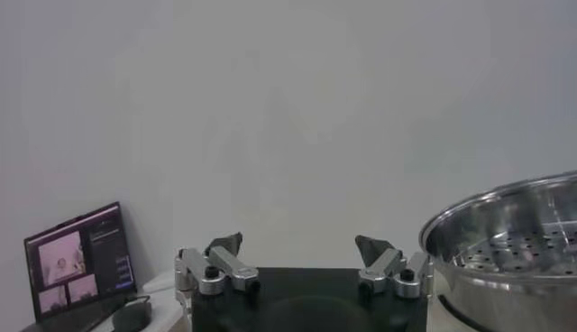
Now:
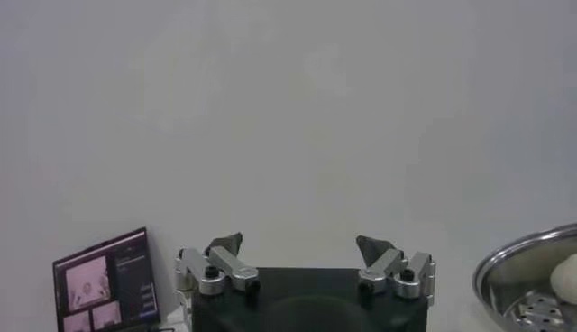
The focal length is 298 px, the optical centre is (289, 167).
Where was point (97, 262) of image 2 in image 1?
[71, 237]
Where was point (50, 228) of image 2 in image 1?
[18, 206]
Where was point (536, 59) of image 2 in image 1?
[490, 32]
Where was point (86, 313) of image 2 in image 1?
[61, 287]
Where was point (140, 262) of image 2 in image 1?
[114, 235]
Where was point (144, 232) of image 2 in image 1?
[118, 206]
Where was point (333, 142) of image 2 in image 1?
[301, 113]
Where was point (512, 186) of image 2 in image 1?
[466, 154]
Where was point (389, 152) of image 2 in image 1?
[355, 123]
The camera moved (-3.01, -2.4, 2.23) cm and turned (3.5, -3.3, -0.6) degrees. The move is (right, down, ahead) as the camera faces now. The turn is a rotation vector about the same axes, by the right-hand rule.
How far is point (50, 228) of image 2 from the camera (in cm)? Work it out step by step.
Same point in image 1: (18, 206)
Lens distortion: small
With the camera's turn undone = (18, 206) rotated by (-3.5, 3.3, 0.6) degrees = (45, 220)
Parallax in y = 220 − 228 = -8 px, too small to triangulate
Depth ≈ 90.7 cm
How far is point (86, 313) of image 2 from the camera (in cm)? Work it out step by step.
Same point in image 1: (61, 287)
Lens distortion: small
With the camera's turn undone = (61, 287) rotated by (-3.5, 3.3, 0.6) degrees = (80, 301)
Parallax in y = 301 − 313 = -12 px
Pixels from centre = 301 − 167 = 134 px
Depth = (focal length × move down − pixels from centre × move ahead) / parallax = (298 × (-2.4) − 134 × 2.23) / (-12) = (-715.2 − 298.82) / (-12) = -1014.02 / (-12) = 84.5 cm
